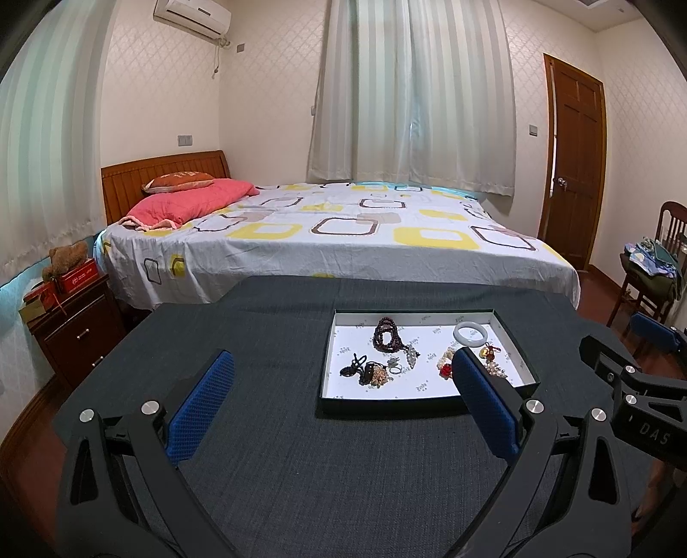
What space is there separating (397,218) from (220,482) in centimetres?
98.3

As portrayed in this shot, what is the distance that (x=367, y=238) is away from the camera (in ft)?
2.59

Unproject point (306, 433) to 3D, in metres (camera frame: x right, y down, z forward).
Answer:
(-0.047, 0.199, 0.294)

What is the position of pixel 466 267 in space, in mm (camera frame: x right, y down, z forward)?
(336, -28, 675)

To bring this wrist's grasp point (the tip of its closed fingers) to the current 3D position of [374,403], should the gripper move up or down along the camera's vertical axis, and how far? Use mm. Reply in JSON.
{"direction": "down", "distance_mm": 125}

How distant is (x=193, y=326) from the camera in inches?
19.25

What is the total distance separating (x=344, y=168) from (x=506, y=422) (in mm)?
2093

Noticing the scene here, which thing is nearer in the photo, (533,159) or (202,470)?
(202,470)

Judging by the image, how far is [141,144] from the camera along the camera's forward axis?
1191 millimetres

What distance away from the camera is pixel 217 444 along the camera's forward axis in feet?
0.86

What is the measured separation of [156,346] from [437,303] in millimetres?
628

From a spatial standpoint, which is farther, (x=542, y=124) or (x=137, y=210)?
(x=542, y=124)

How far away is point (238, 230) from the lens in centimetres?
90.4

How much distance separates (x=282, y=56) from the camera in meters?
1.62

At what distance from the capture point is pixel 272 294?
0.64 metres

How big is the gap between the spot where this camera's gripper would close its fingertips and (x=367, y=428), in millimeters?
237

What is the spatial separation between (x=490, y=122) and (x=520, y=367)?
78.30 inches

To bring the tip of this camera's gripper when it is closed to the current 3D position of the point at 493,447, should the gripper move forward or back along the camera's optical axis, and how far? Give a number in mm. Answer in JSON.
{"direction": "back", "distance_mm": 67}

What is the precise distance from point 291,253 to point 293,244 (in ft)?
0.09

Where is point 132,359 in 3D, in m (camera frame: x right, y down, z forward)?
(-0.417, 0.162, 0.381)

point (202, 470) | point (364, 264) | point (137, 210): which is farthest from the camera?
point (137, 210)

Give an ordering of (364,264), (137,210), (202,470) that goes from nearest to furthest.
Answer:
(202,470) < (364,264) < (137,210)

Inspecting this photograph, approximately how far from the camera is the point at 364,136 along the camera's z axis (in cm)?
177.4

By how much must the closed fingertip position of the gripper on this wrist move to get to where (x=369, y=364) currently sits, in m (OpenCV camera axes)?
(0.039, 0.099, 0.260)

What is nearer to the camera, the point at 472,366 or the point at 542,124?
the point at 472,366

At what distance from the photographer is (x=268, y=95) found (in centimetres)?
179.2

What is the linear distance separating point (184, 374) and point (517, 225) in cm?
244.8
